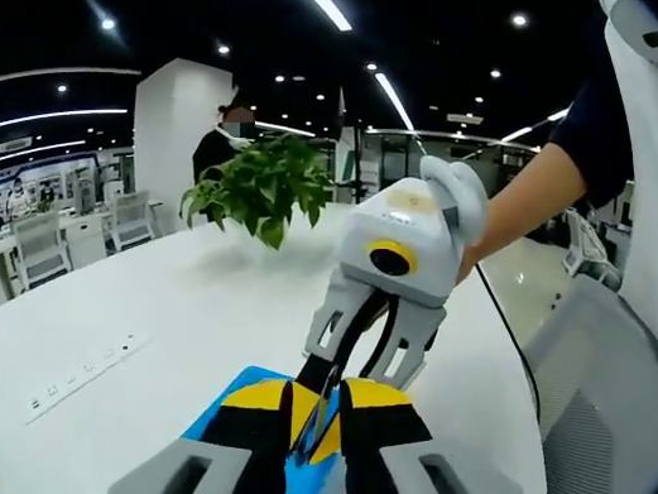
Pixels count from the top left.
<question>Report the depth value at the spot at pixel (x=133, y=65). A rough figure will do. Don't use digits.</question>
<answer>two hundred thirty-two centimetres</answer>
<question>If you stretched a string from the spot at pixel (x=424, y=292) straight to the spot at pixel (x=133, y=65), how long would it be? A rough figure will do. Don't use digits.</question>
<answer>four hundred forty centimetres</answer>
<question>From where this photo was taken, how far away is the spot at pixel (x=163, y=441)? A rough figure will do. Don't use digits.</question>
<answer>eighteen centimetres</answer>
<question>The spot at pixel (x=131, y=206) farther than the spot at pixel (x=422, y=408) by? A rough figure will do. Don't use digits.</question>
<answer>one hundred ninety-one centimetres</answer>
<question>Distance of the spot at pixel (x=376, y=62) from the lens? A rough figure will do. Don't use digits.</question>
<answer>three hundred twenty-nine centimetres</answer>
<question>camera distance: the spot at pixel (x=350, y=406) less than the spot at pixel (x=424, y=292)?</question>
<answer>yes</answer>
